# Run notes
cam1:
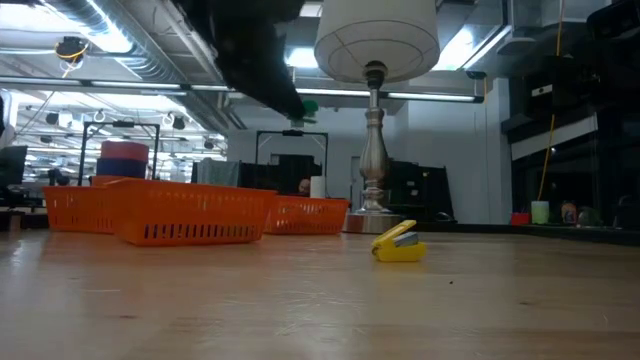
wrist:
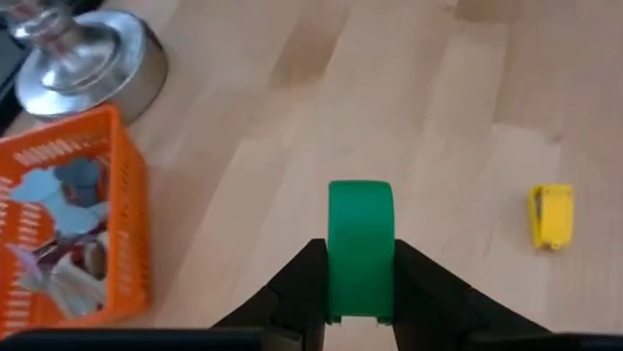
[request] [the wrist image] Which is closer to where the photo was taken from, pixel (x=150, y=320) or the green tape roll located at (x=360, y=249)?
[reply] green tape roll located at (x=360, y=249)
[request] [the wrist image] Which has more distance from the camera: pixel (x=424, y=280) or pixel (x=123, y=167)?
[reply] pixel (x=123, y=167)
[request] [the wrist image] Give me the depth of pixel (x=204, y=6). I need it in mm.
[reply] 394
